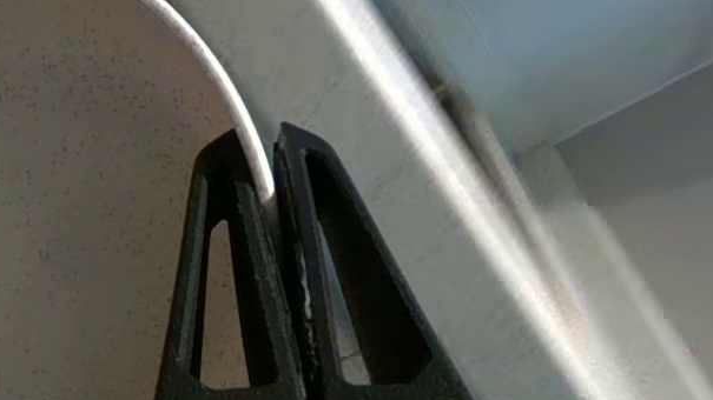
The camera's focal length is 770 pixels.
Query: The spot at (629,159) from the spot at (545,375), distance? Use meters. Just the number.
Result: 0.606
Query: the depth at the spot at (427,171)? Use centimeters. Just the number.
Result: 25.2
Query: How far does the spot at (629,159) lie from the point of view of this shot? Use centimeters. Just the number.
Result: 85.3
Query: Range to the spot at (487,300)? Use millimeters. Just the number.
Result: 278
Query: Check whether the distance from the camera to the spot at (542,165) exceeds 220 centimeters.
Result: no
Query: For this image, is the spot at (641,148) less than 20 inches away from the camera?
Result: no
